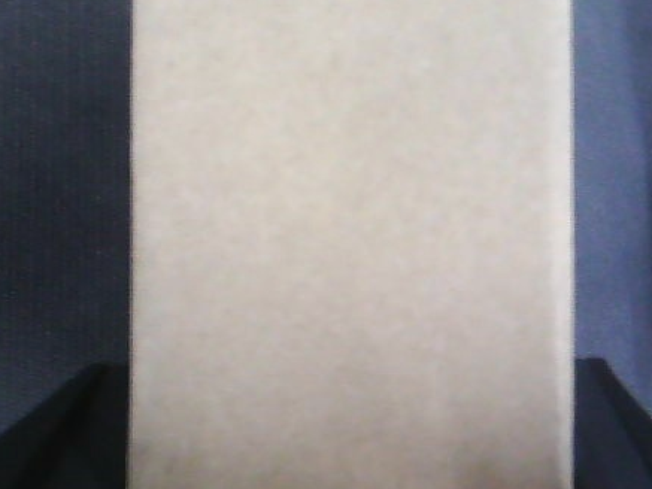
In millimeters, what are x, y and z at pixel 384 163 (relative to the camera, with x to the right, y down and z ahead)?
(6, -9, 80)

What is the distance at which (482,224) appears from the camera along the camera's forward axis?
0.079 m

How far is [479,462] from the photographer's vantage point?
3.10 inches

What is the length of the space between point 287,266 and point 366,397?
1.6 centimetres

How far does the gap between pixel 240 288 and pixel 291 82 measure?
0.078 feet

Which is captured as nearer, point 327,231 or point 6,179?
point 327,231

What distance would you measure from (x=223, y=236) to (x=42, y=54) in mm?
208

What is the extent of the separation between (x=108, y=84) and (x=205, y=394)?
21.1 centimetres

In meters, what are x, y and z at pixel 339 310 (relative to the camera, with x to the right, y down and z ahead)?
(0.001, 0.007, 0.081)

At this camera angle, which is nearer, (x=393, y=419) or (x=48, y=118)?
(x=393, y=419)

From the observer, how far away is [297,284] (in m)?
0.081

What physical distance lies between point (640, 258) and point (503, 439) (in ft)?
1.112

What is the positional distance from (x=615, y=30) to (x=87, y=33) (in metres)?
0.274

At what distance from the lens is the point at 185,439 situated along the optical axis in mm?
81

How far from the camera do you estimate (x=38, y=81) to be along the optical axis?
10.14 inches

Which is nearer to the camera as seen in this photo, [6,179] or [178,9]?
[178,9]

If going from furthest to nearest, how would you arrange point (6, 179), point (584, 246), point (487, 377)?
point (584, 246) → point (6, 179) → point (487, 377)

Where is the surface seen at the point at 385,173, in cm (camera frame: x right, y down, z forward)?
(0.7, -0.8, 8.0)

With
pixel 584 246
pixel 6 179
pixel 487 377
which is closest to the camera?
pixel 487 377

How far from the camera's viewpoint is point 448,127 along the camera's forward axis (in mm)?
80

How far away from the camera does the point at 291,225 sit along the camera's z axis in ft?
0.267

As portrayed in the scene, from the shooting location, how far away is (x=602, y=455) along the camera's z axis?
0.081m

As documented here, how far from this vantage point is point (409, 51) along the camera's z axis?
8.0 centimetres
